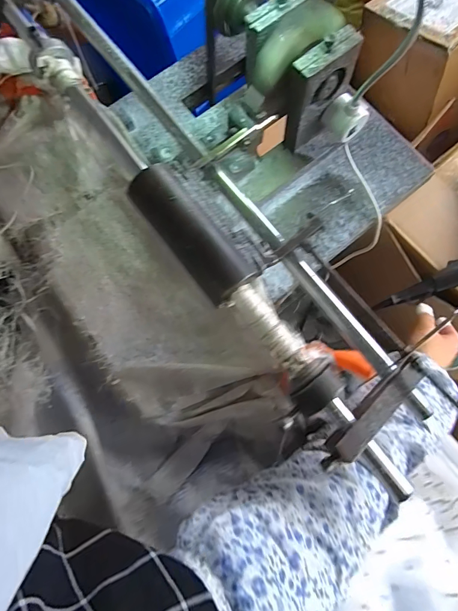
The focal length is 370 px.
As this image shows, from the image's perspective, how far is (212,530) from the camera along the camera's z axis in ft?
0.869

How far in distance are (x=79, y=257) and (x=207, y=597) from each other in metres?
0.321

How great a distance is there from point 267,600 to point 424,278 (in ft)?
1.534

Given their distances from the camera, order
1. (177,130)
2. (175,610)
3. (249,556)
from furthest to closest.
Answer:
(177,130) > (249,556) > (175,610)

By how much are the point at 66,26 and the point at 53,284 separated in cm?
33.5

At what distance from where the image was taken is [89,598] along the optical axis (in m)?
0.231

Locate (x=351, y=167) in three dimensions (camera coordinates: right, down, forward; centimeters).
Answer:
(14.6, -16.8, 41.9)

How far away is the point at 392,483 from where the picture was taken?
0.867ft

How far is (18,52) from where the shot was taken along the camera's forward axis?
0.380 meters

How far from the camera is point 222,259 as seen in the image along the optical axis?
27.5 cm

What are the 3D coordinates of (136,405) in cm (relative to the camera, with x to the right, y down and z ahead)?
(-9.0, 9.3, 39.4)

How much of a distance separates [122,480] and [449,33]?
898mm

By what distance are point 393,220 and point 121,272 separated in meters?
0.424

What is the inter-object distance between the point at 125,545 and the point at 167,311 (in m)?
0.201

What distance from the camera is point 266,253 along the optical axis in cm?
29.5

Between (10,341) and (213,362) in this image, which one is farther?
(10,341)

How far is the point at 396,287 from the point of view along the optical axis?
0.568 m

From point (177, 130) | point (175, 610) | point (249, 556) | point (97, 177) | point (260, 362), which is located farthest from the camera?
point (97, 177)

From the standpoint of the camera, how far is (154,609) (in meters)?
0.224

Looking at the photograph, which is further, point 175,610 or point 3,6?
point 3,6

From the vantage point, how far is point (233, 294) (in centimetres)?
28.3

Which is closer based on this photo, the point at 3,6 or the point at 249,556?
the point at 249,556

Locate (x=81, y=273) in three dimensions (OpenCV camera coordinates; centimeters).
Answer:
(-16.0, -4.1, 41.8)
